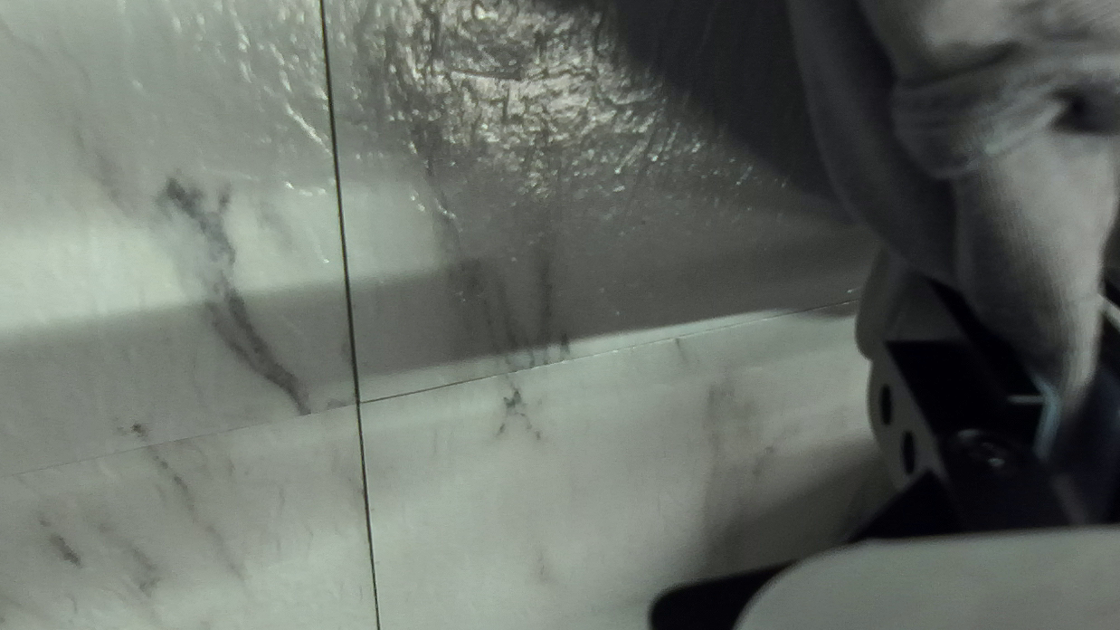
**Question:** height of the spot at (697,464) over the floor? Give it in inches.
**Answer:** Its height is 0.0 in.

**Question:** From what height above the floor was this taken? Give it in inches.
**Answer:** It's 6.9 in up.

